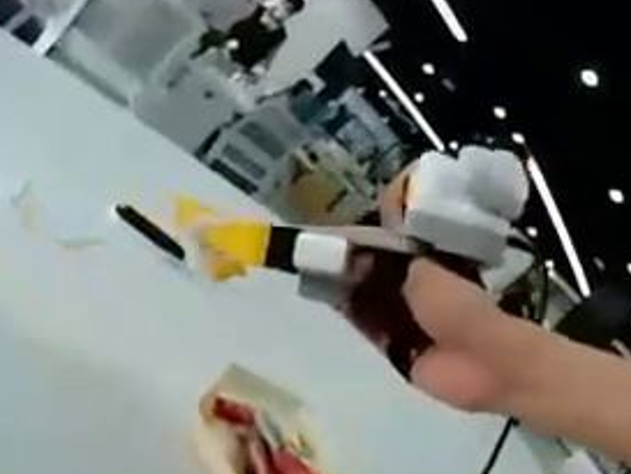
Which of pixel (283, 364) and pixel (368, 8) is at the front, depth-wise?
pixel (283, 364)
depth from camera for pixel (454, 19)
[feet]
13.7
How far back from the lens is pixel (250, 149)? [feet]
10.4
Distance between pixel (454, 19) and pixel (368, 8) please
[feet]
5.2
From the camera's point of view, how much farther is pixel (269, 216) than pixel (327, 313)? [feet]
0.9
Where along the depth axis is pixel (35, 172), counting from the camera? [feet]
1.8
